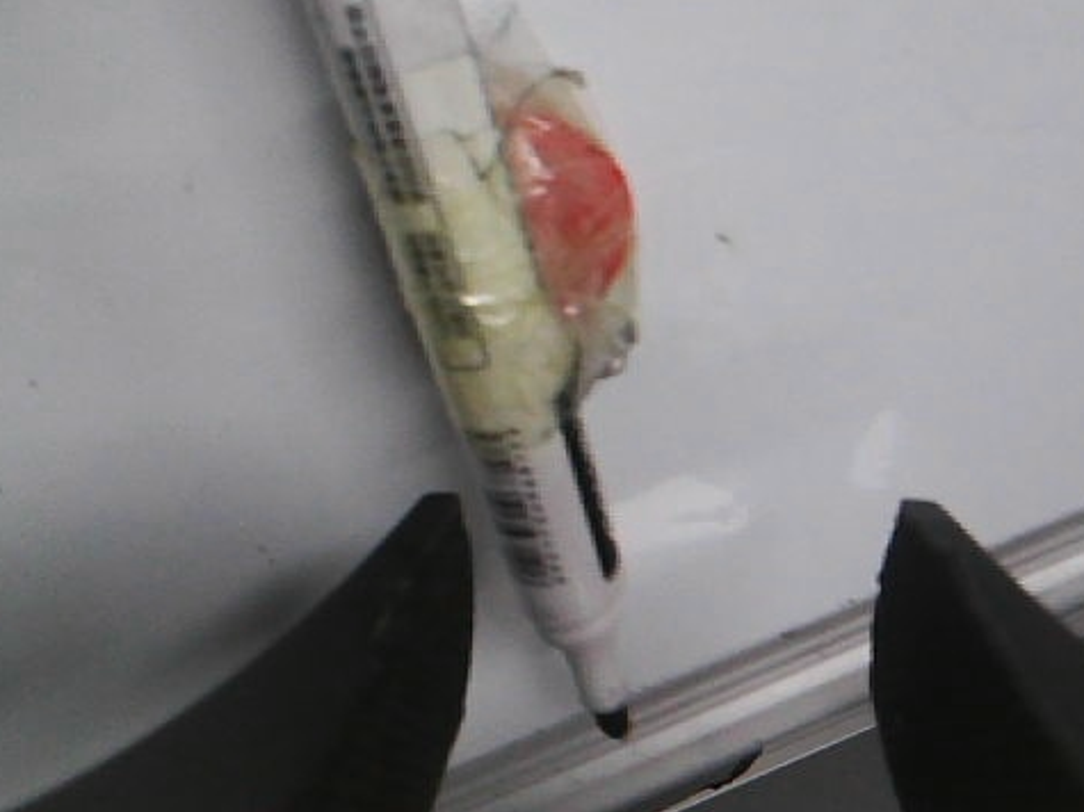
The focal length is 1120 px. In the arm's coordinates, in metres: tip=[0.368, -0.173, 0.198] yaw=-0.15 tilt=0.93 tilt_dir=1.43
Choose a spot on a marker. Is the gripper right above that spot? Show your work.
Marker: at (441, 258)
Going straight down, the gripper lands at: (664, 728)
Gap right in the image ≈ -0.027 m
Gap up in the image ≈ 0.031 m
Image right, in the arm's axes = (cos(yaw), sin(yaw)) = (cos(-0.15), sin(-0.15)) = (0.989, -0.149)
Image up, in the arm's axes = (-sin(yaw), cos(yaw)) = (0.149, 0.989)
Move = gap right × image right + gap up × image up = -0.027 × (0.989, -0.149) + 0.031 × (0.149, 0.989) = (-0.022, 0.035) m
Goal = tip + move = (0.368, -0.173) + (-0.022, 0.035) = (0.346, -0.138) m
Length of the move = √((-0.022)² + 0.035²) = 0.041 m
Lined up (within 0.02 m)? 0.041 ≥ 0.02, so no
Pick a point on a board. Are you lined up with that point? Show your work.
Board: at (975, 99)
Going straight down, the gripper lands at: (664, 728)
Gap right in the image ≈ 0.044 m
Gap up in the image ≈ 0.076 m
Image right, in the arm's axes = (cos(yaw), sin(yaw)) = (cos(-0.15), sin(-0.15)) = (0.989, -0.149)
Image up, in the arm's axes = (-sin(yaw), cos(yaw)) = (0.149, 0.989)
Move = gap right × image right + gap up × image up = 0.044 × (0.989, -0.149) + 0.076 × (0.149, 0.989) = (0.055, 0.069) m
Goal = tip + move = (0.368, -0.173) + (0.055, 0.069) = (0.423, -0.104) m
Length of the move = √(0.055² + 0.069²) = 0.088 m
Lined up (within 0.02 m)? 0.088 ≥ 0.02, so no
